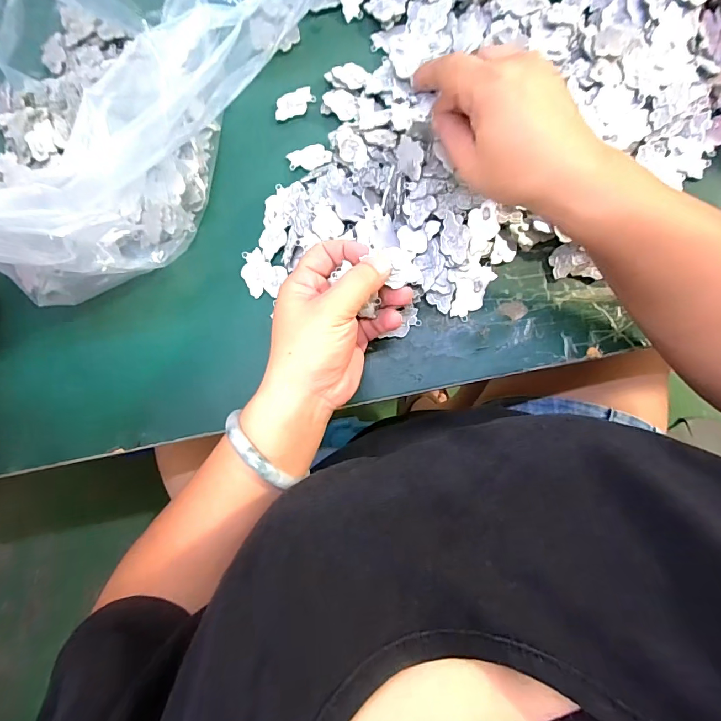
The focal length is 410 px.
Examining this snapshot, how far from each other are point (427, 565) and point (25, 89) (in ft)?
1.596

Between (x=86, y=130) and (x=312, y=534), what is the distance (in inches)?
8.75

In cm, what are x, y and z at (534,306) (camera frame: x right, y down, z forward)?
(13.5, -4.2, 32.3)

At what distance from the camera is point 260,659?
0.489ft

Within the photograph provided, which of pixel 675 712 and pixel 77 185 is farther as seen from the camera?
pixel 77 185

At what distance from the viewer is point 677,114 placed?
31.5 cm

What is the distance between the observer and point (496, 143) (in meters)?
0.229

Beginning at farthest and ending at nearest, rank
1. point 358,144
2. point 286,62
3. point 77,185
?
point 286,62
point 358,144
point 77,185

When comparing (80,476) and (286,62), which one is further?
(80,476)

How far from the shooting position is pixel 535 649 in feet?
0.456

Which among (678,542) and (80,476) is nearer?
(678,542)

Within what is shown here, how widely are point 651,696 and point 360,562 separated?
10.1 cm

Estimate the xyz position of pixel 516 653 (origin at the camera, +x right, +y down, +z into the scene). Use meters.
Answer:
(0.053, 0.100, 0.140)

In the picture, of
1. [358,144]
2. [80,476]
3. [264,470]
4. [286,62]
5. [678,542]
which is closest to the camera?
[678,542]

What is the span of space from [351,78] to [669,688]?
1.364ft

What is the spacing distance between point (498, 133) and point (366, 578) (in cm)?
23.3

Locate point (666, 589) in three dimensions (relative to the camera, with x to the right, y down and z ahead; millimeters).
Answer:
(106, 80, 143)

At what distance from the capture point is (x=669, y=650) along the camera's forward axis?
5.19 inches

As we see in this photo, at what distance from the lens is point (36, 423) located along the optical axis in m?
0.317

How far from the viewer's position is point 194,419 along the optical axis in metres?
0.327

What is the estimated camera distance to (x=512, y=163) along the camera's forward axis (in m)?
0.233

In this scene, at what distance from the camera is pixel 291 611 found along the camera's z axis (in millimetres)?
160

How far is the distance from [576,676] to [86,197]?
0.284 metres
